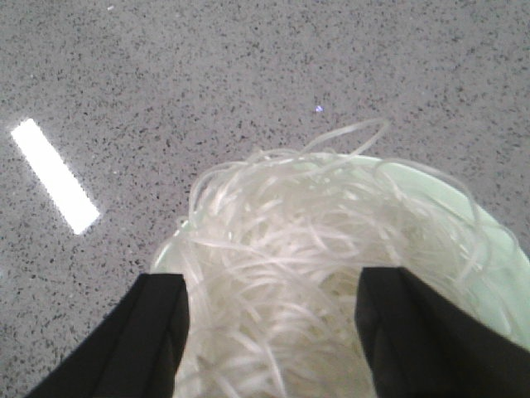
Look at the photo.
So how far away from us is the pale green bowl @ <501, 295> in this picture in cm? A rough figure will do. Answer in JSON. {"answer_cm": 18}
